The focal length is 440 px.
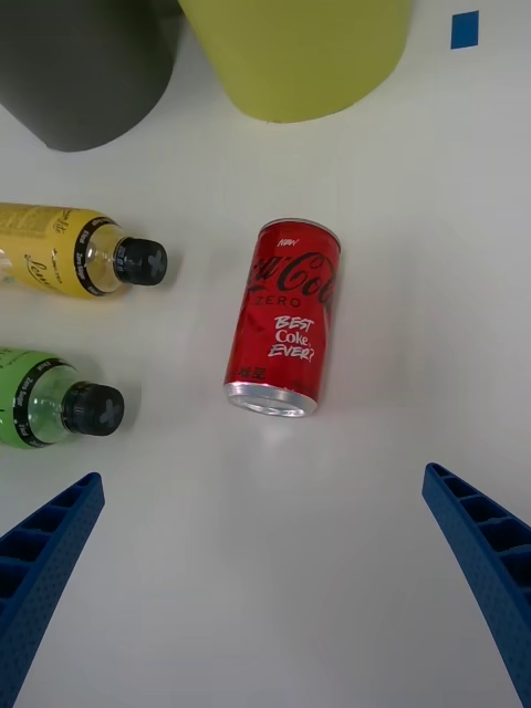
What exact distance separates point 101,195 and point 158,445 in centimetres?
23.5

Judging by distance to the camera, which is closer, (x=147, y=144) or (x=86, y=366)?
(x=86, y=366)

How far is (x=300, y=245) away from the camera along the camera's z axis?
0.241 m

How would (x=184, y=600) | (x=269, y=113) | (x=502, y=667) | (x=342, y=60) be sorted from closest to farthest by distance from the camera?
1. (x=502, y=667)
2. (x=184, y=600)
3. (x=342, y=60)
4. (x=269, y=113)

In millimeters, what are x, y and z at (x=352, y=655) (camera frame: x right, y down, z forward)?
(43, 147, 210)

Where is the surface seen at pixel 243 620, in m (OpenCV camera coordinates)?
(-0.011, 0.141, 0.229)

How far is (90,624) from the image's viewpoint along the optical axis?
250 millimetres

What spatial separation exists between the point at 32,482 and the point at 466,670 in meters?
0.275

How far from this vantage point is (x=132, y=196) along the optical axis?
36.8cm

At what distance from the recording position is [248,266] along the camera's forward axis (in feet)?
1.013

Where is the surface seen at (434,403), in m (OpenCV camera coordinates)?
(0.095, 0.027, 0.241)

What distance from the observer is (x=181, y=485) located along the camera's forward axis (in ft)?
0.869

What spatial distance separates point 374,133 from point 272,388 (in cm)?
22.3

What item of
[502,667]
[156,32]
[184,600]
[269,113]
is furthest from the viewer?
[156,32]

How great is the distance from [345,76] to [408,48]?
0.243 feet

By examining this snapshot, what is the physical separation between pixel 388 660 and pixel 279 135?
0.355 m

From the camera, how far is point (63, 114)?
1.217 feet

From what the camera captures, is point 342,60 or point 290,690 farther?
point 342,60

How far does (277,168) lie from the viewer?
0.334 metres

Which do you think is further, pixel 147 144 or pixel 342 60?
pixel 147 144

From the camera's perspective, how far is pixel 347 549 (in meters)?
0.227

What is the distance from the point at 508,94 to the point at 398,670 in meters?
0.361

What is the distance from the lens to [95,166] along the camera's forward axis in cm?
39.6
